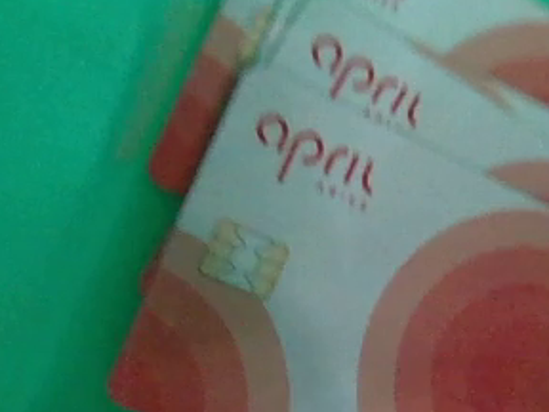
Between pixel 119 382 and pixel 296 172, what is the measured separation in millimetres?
40

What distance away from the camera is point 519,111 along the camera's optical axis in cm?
11.7

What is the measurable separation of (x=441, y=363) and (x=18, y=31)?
0.260 ft

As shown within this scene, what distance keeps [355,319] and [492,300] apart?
0.073ft

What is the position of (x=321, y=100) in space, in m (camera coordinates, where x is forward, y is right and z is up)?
(0.114, 0.007, 0.015)

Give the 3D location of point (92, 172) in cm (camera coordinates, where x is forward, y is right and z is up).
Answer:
(11.7, -2.6, 0.4)

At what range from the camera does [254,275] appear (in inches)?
4.41

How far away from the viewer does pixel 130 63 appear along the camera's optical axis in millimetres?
119

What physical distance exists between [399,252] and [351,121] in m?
0.021

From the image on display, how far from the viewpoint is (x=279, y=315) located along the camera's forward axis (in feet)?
0.368

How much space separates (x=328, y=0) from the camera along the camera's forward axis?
0.380 feet

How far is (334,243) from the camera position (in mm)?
113

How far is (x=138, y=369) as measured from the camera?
110mm

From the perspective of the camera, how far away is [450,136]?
0.377 ft

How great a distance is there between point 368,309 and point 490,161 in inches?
1.19

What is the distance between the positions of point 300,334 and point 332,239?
0.050ft

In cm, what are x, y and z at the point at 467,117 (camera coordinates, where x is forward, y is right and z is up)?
(11.5, 3.0, 1.4)

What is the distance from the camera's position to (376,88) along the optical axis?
115 mm
